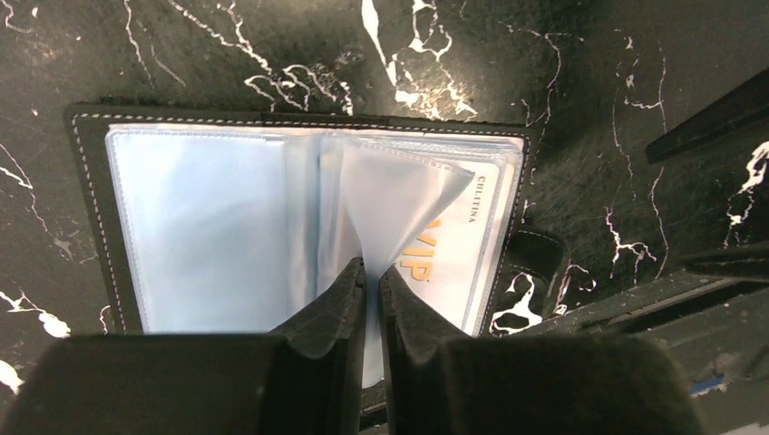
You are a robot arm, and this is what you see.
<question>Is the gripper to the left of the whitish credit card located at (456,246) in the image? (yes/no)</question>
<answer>Yes.</answer>
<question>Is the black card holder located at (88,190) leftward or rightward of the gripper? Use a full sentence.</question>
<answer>The black card holder located at (88,190) lies to the gripper's left.</answer>
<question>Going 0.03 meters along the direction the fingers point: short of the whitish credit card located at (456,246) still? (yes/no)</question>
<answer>No.</answer>
